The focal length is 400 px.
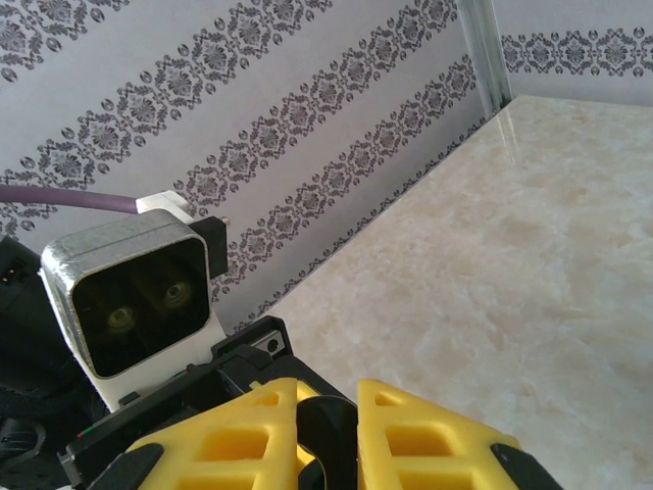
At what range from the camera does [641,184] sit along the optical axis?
48.4cm

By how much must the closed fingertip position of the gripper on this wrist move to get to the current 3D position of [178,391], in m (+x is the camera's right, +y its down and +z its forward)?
(-0.054, 0.016, 0.050)

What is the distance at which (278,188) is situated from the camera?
2.170 ft

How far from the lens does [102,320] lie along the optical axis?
115 millimetres

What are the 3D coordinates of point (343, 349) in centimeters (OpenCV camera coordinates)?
(2.2, 13.3, 53.3)

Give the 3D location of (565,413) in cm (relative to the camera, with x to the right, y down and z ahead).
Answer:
(21.7, 14.9, 36.0)

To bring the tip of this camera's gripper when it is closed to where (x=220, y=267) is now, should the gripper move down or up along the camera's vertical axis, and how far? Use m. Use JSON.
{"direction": "up", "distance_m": 0.028}

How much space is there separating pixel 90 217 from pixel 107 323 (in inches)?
19.92

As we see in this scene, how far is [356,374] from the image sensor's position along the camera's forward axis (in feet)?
1.631

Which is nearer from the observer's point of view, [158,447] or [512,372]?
[158,447]

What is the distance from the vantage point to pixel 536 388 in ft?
1.267

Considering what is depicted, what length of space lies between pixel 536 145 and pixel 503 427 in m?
0.442

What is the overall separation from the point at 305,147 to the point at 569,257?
0.411 metres

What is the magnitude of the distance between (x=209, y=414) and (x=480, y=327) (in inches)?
17.25

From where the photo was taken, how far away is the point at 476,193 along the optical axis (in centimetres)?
61.5

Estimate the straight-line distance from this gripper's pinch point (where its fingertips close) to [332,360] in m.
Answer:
0.450

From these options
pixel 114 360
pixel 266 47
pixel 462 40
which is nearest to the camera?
pixel 114 360

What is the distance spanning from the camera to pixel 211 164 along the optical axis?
59.7cm

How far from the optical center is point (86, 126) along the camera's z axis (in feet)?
1.654

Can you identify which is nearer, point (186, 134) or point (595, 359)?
point (595, 359)

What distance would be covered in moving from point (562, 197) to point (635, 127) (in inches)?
6.07

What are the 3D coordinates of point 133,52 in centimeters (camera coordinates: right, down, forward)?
(-24.2, -24.6, 49.8)

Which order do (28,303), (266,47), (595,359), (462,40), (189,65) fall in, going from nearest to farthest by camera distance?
(28,303), (595,359), (189,65), (266,47), (462,40)

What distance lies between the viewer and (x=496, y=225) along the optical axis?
21.75 inches

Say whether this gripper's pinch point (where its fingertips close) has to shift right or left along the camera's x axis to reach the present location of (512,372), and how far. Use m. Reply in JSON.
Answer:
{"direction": "right", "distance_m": 0.190}

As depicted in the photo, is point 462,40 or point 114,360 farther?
point 462,40

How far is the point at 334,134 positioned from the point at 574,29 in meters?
0.392
